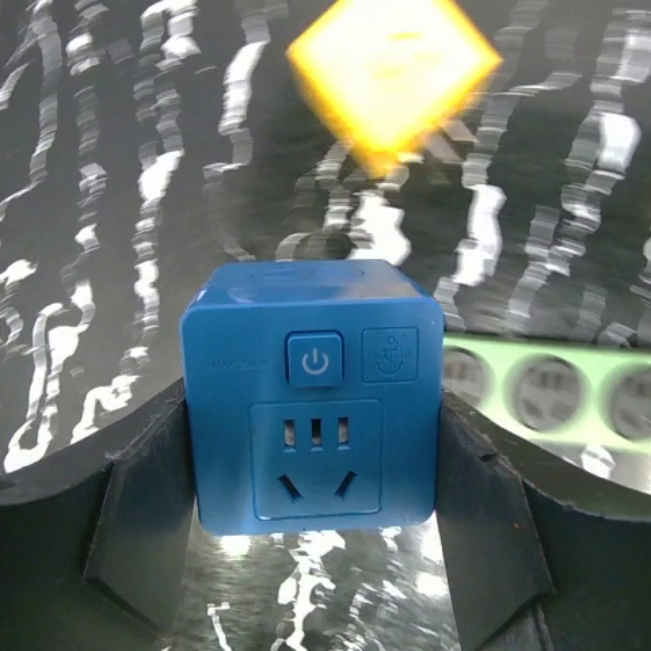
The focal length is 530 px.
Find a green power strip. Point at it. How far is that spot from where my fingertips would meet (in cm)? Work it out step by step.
Where the fingertips would meet: at (318, 399), depth ≈ 14.9 cm
Green power strip: at (635, 400), depth ≈ 24.7 cm
Forward = object depth - fingertip depth = 24.7 - 14.9 = 9.8 cm
Right of the fingertips ≈ 14.8 cm
Down from the fingertips ≈ 1.4 cm
Straight-line distance = √(forward² + right² + down²) = √(9.8² + 14.8² + 1.4²) = 17.8 cm
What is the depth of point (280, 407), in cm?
12.2
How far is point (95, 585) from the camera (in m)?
0.076
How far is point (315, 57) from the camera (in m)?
0.222
